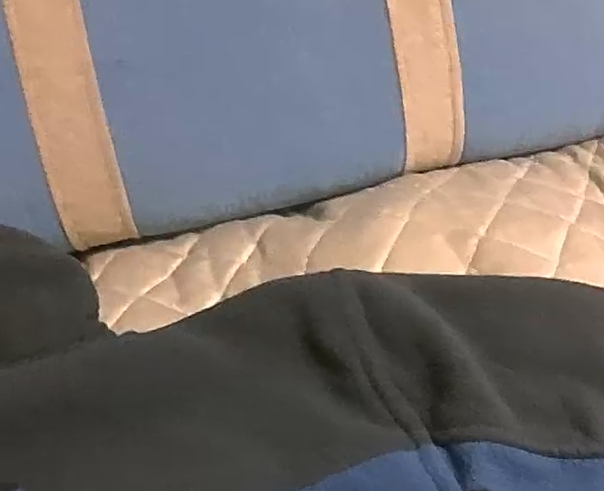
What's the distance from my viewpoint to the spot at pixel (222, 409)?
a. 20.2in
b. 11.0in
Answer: b. 11.0in
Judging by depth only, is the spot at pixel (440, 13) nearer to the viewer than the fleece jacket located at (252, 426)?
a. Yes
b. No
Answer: b. No
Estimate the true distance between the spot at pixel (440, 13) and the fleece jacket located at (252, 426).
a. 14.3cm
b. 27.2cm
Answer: b. 27.2cm
